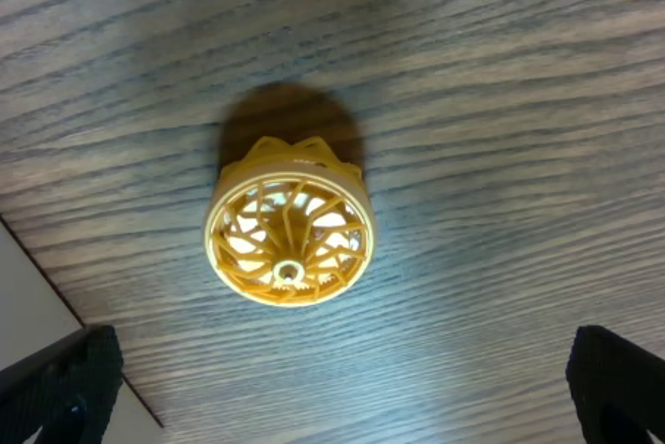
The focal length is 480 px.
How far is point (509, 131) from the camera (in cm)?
15.3
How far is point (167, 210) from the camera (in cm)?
16.0
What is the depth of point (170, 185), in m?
0.156
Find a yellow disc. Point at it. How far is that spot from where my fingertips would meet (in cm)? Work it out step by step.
Where the fingertips would meet: pixel (336, 352), depth ≈ 9.5 cm
Yellow disc: pixel (290, 226), depth ≈ 13.3 cm
Forward = object depth − fingertip depth = 13.3 − 9.5 = 3.8 cm
Right of the fingertips ≈ -1.3 cm
Down from the fingertips ≈ -2.1 cm
Straight-line distance = √(forward² + right² + down²) = √(3.8² + (-1.3)² + (-2.1)²) = 4.5 cm
